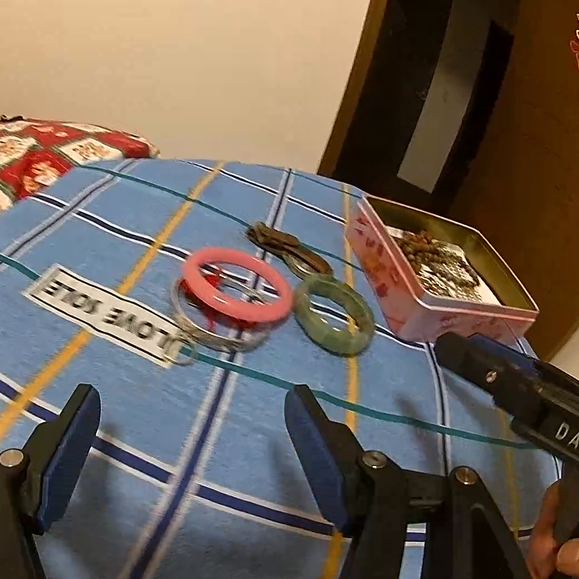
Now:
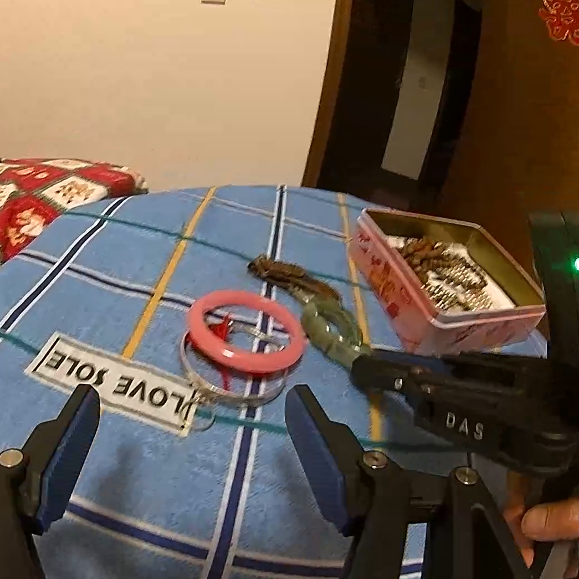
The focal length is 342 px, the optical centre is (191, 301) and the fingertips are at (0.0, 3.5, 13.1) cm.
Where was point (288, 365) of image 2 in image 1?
[274, 319]
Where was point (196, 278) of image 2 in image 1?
[196, 235]
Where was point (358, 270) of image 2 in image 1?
[353, 251]
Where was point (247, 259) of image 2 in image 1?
[246, 225]
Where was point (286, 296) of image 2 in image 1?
[280, 262]
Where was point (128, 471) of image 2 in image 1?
[106, 393]
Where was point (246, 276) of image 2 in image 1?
[243, 240]
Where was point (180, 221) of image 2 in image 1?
[187, 185]
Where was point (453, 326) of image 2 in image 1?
[439, 309]
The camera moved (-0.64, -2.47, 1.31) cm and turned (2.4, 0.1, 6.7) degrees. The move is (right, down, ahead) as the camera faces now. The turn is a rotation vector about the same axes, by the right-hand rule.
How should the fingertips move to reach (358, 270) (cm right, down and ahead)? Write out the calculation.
Same point in image 1: (353, 251)
Lens distortion: too large to triangulate
Depth ≈ 29.9 cm
Right of the camera ≈ 16.1 cm
Down from the camera ≈ -3.0 cm
Offset = (right, down, depth) - fingertips = (16.1, -3.0, 29.9) - (0.0, 3.5, 13.1) = (16.1, -6.5, 16.8) cm
Would closing now pinch that exact spot? no
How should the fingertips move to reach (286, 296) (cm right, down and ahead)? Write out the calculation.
Same point in image 1: (280, 262)
Lens distortion: small
Without the rotation = (280, 262) rotated by (-2.4, -0.1, -6.7) degrees = (275, 266)
Shift in y = 266 - 296 = -30 px
Pixels from centre = 266 - 301 = -35 px
Depth = (focal length * move down - pixels from centre * move ahead) / shift = (342 * (-2.47) - (-35) * 1.31) / (-30) = (-844.74 - (-45.85)) / (-30) = -798.89 / (-30) = 26.6 cm
Right of the camera ≈ 7.7 cm
Down from the camera ≈ -0.4 cm
Offset = (right, down, depth) - fingertips = (7.7, -0.4, 26.6) - (0.0, 3.5, 13.1) = (7.7, -3.9, 13.5) cm
Would closing now pinch that exact spot? no
